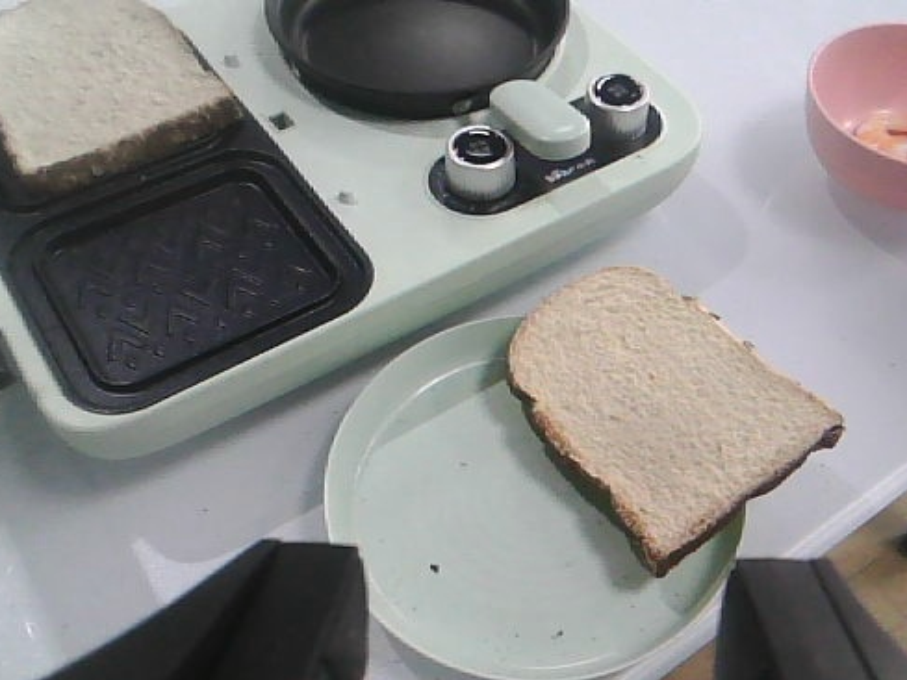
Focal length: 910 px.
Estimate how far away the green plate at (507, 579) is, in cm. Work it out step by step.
True size ≈ 17.4 cm
Opposite edges: (362, 395), (653, 647)
Apparent size = sqrt((653 - 362)^2 + (647 - 395)^2) = 385 px
Distance from the camera = focal length * true size / apparent size = 910 * 17.4 / 385 = 41.1 cm
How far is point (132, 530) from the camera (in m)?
0.401
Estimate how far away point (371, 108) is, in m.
0.472
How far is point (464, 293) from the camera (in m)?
0.444
